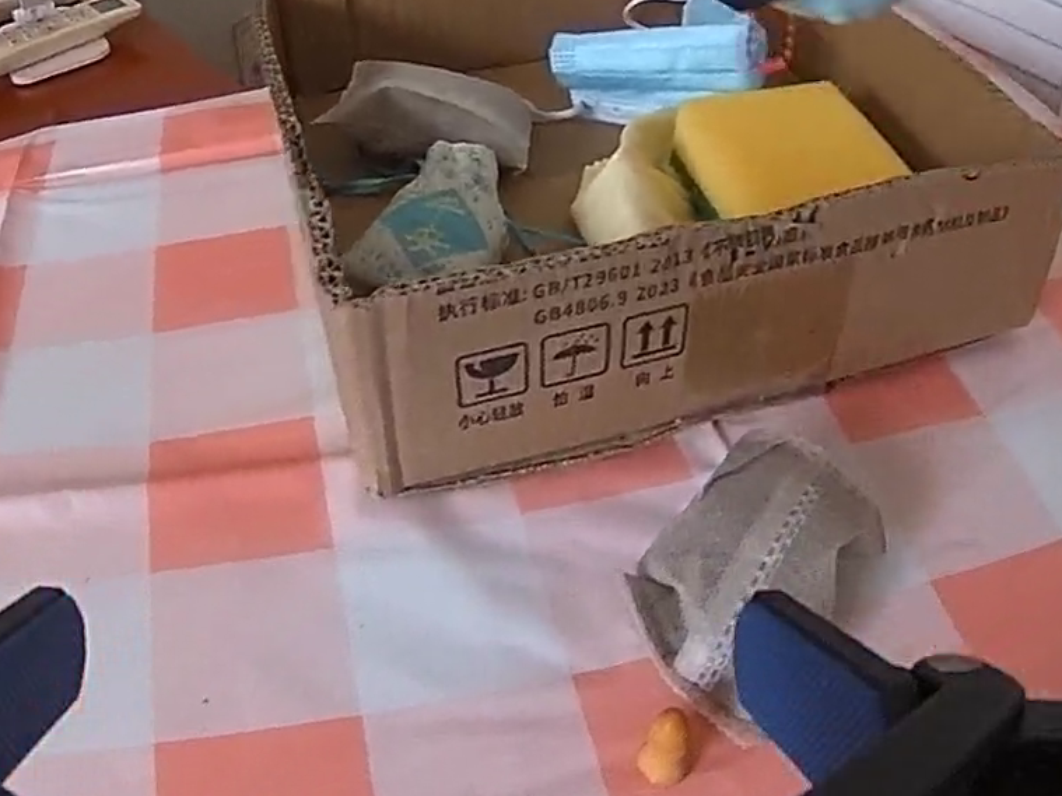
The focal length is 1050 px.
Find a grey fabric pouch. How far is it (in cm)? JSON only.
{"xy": [430, 104], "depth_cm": 39.6}
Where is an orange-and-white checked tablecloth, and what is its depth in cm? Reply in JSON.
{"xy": [213, 423], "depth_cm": 34.1}
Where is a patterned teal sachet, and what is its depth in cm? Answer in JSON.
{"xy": [423, 220], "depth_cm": 34.8}
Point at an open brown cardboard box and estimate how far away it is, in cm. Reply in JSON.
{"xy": [954, 269], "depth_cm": 30.7}
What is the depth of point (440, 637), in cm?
27.6
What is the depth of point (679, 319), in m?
0.29
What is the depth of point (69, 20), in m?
0.69
